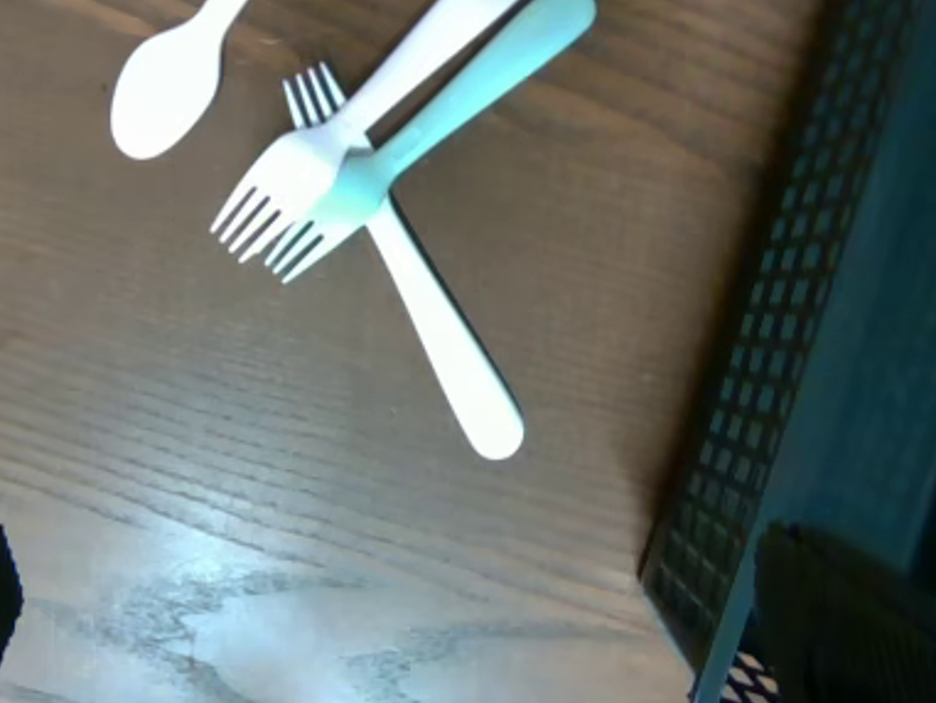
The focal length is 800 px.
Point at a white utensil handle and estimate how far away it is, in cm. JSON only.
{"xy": [482, 404], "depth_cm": 30.5}
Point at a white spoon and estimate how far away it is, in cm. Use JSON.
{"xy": [165, 87], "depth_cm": 29.5}
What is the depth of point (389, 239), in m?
0.301
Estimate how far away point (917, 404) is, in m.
0.309
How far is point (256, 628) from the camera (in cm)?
30.2
